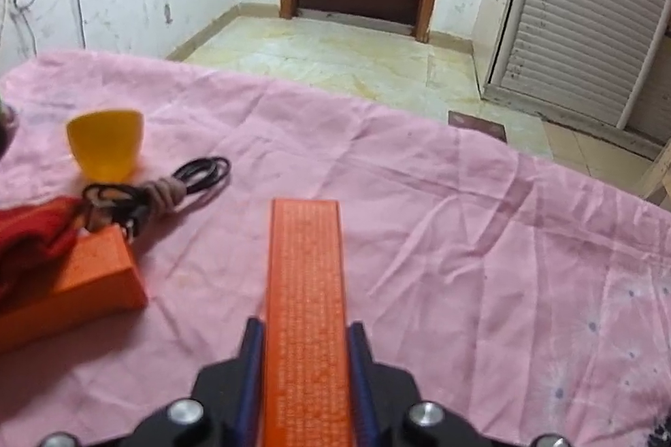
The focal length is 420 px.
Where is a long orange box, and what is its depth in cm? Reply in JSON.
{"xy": [307, 324], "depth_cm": 11.7}
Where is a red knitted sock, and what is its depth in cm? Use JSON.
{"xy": [3, 250], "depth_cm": 11.5}
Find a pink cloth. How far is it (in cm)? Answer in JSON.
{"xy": [500, 230], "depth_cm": 18.1}
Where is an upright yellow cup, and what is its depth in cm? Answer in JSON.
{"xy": [106, 143], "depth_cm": 18.2}
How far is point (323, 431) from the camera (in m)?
0.099
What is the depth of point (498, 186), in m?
0.196
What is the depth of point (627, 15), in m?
1.214
